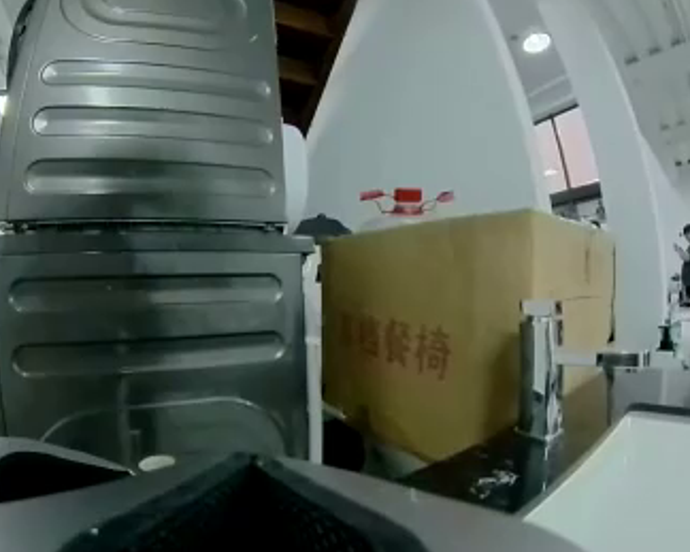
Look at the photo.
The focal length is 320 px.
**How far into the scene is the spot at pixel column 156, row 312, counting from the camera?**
398 mm

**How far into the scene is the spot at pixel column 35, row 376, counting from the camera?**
287 mm

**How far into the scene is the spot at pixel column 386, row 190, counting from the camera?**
1431 mm

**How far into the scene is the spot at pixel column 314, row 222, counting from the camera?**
1297 mm

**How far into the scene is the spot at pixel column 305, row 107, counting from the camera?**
1803 mm

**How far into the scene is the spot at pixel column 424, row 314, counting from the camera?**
587 mm

